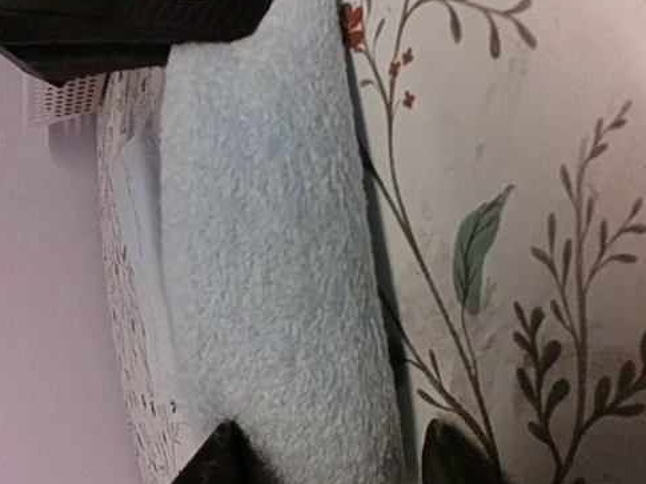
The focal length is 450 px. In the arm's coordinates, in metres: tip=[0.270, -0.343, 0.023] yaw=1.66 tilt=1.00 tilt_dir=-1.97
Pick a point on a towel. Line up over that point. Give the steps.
Towel: pixel (279, 340)
Where the gripper would land: (334, 444)
Gap right in the image ≈ -0.004 m
Gap up in the image ≈ 0.026 m
Image right, in the arm's axes = (cos(yaw), sin(yaw)) = (cos(1.66), sin(1.66)) = (-0.089, 0.996)
Image up, in the arm's axes = (-sin(yaw), cos(yaw)) = (-0.996, -0.089)
Move = gap right × image right + gap up × image up = -0.004 × (-0.089, 0.996) + 0.026 × (-0.996, -0.089) = (-0.026, -0.006) m
Target = tip + move = (0.270, -0.343) + (-0.026, -0.006) = (0.244, -0.349) m
Length of the move = √((-0.026)² + (-0.006)²) = 0.027 m
Lined up before moving (within 0.02 m)? 0.027 ≥ 0.02, so no
